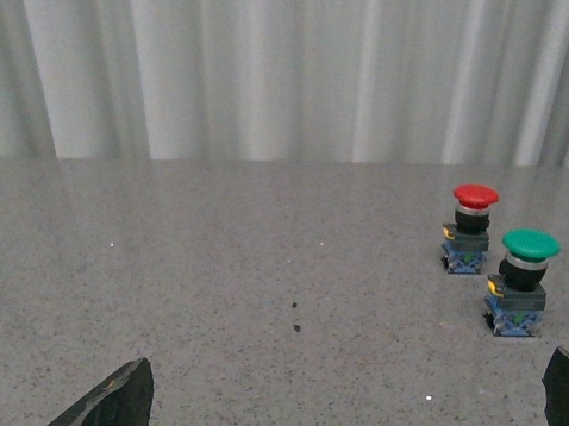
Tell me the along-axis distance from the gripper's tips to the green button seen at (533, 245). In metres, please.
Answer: 0.21 metres
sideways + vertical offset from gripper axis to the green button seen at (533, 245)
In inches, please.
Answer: Right 6 inches; down 3 inches
